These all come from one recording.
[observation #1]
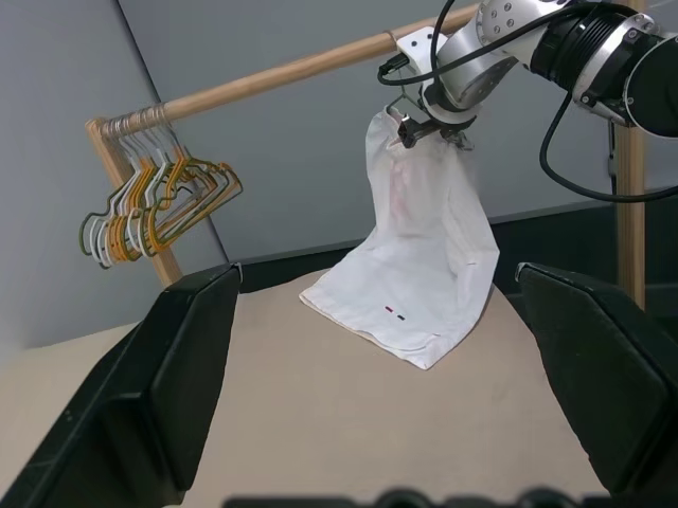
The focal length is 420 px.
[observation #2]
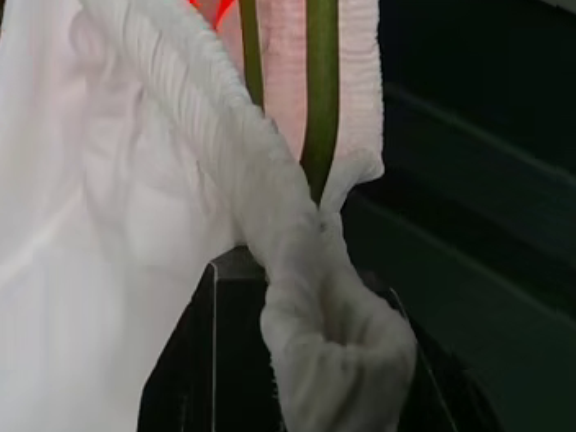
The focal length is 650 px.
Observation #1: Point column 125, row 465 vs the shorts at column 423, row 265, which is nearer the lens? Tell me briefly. Should be point column 125, row 465.
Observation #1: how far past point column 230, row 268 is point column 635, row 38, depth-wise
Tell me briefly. I'd say 18.1 cm.
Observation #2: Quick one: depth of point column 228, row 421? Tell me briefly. 5.9 cm.
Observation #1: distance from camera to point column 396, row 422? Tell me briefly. Point column 396, row 422 sits about 33.9 cm away.
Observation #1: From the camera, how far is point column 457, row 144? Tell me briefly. I'd say 49.4 cm.
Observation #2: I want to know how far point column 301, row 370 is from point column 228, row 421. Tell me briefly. My estimate is 0.9 cm.
